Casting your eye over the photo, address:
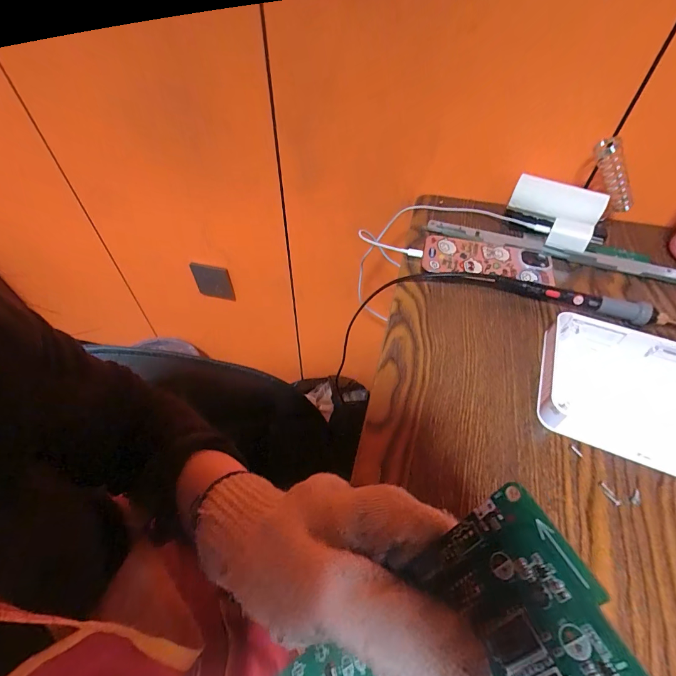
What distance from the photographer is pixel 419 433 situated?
11.42 inches

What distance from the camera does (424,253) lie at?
404 mm

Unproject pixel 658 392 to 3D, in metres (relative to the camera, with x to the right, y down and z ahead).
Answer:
(0.276, 0.047, 0.308)

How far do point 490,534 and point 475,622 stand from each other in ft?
0.09

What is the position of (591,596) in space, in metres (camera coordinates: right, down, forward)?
(0.064, 0.065, 0.090)

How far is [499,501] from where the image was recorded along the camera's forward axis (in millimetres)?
114

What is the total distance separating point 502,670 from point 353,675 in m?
0.07

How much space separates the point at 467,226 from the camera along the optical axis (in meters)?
0.45

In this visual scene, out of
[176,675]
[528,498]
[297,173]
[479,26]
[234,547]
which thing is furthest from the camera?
[297,173]

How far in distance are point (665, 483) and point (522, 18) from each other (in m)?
0.44

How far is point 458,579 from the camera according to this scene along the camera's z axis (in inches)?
4.63

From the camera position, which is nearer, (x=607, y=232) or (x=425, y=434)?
(x=425, y=434)

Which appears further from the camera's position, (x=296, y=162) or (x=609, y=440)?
(x=296, y=162)

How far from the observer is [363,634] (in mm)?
111

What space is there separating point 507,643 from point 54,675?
7.91 inches

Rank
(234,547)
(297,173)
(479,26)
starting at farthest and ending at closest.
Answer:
(297,173)
(479,26)
(234,547)

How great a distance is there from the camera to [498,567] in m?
0.11

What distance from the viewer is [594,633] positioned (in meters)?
0.09

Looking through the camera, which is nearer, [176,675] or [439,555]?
[439,555]

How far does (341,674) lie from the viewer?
14.4 cm

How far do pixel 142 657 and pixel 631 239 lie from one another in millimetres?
609

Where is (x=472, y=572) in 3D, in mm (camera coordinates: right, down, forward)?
(43, 75, 115)

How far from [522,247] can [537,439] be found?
0.24 metres
